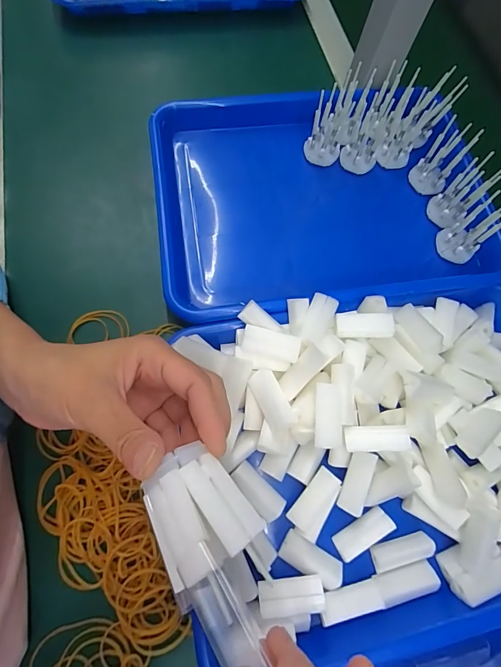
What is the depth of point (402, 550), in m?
0.268
